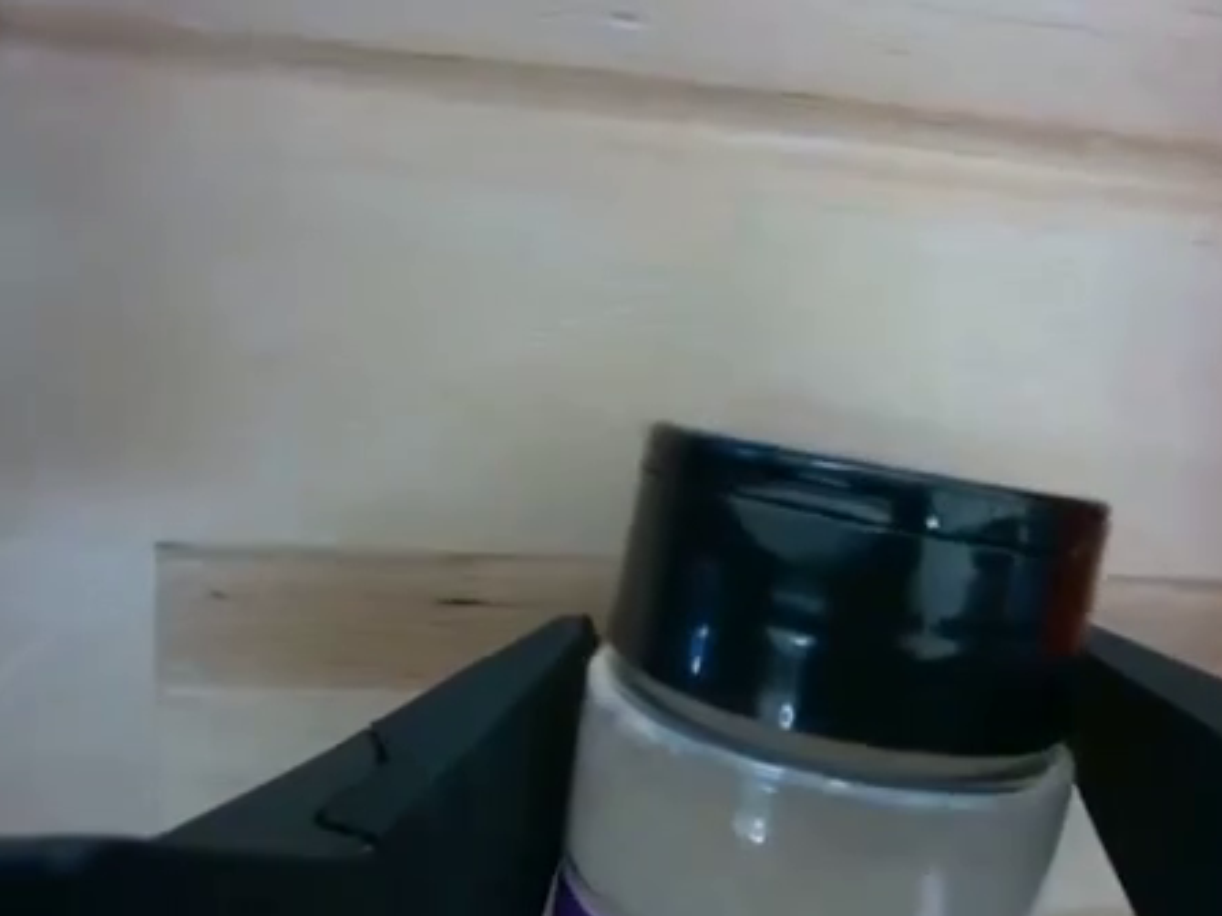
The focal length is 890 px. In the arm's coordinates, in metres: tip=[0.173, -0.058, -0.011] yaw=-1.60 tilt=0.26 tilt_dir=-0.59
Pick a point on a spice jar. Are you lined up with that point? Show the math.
Spice jar: at (821, 794)
Where the gripper would land: (824, 655)
Error right in the image ~ -0.007 m
Error up in the image ~ -0.003 m
Image right, in the arm's axes = (cos(yaw), sin(yaw)) = (cos(-1.60), sin(-1.60)) = (-0.029, -1.000)
Image up, in the arm's axes = (-sin(yaw), cos(yaw)) = (1.000, -0.029)
Move = error right * image right + error up * image up = -0.007 * (-0.029, -1.000) + (-0.003) * (1.000, -0.029) = (-0.003, 0.007) m
New position = tip + move = (0.173, -0.058) + (-0.003, 0.007) = (0.170, -0.051) m
Distance to move = sqrt((-0.003)**2 + 0.007**2) = 0.008 m
Lined up (within 0.02 m)? 0.008 < 0.02, so yes
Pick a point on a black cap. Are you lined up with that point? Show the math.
Black cap: at (851, 602)
Where the gripper would land: (824, 655)
Error right in the image ~ -0.004 m
Error up in the image ~ 0.014 m
Image right, in the arm's axes = (cos(yaw), sin(yaw)) = (cos(-1.60), sin(-1.60)) = (-0.029, -1.000)
Image up, in the arm's axes = (-sin(yaw), cos(yaw)) = (1.000, -0.029)
Move = error right * image right + error up * image up = -0.004 * (-0.029, -1.000) + 0.014 * (1.000, -0.029) = (0.014, 0.004) m
New position = tip + move = (0.173, -0.058) + (0.014, 0.004) = (0.187, -0.054) m
Distance to move = sqrt(0.014**2 + 0.004**2) = 0.015 m
Lined up (within 0.02 m)? 0.015 < 0.02, so yes
